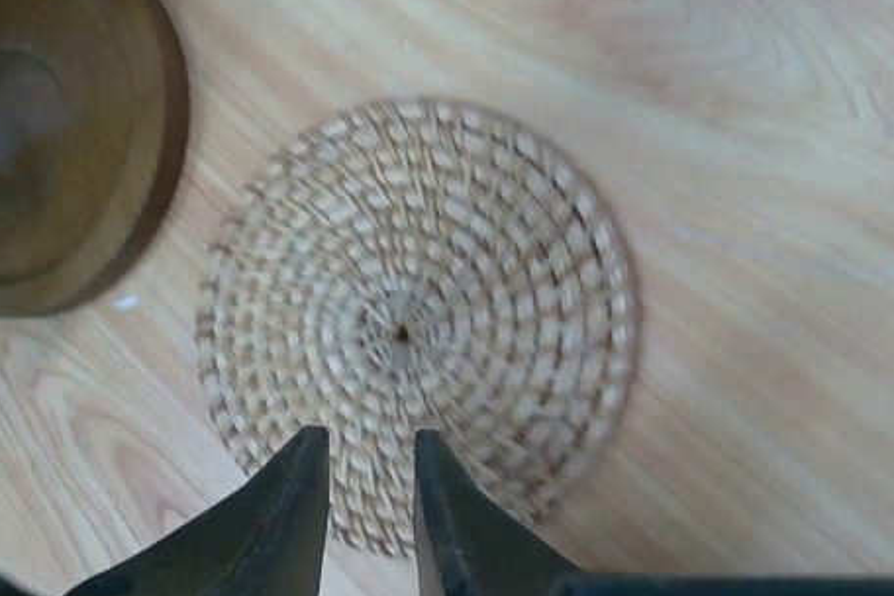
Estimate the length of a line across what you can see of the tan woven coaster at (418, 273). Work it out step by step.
Real size: about 10.3 cm
Edge pixels: (249, 201), (594, 447)
Size in pixels = sqrt((594 - 249)^2 + (447 - 201)^2) = 424 px
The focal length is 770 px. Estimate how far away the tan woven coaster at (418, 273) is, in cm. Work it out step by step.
Distance = focal length * real size / size in pixels = 770 * 10.3 / 424 = 18.7 cm
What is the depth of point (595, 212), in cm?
16.6
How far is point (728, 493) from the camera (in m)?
0.16
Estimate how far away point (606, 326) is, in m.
0.17
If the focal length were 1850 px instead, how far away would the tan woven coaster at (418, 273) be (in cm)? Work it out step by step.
Distance = focal length * real size / size in pixels = 1850 * 10.3 / 424 = 44.9 cm
